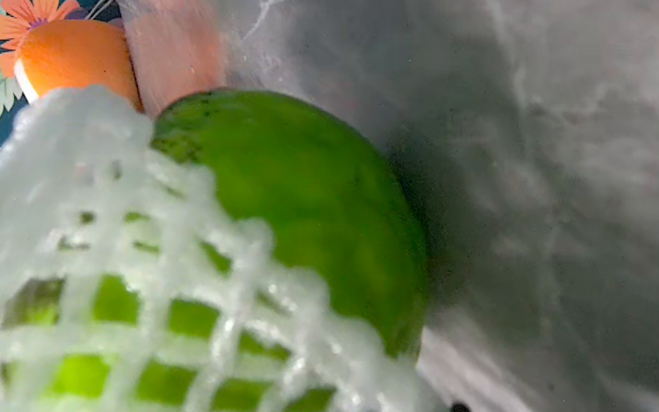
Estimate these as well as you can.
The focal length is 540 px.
What is the depth value of the surface at [476, 228]?
A) 0.105m B) 0.363m C) 0.056m D) 0.195m
Answer: A)
If I drew a straight line from the surface at [476, 228] to the surface at [509, 212], how long would it be?
A) 0.011m B) 0.022m
Answer: A)
Compute the depth of the surface at [509, 212] in camera coordinates.
A) 0.025m B) 0.094m C) 0.048m D) 0.013m
Answer: B)
distance camera the surface at [52, 62]
A) 1.033m B) 0.289m C) 1.952m D) 0.546m
Answer: D)
What is the Euclidean distance between the surface at [654, 154] and the surface at [52, 62]?
A) 0.579m B) 1.167m
Answer: A)
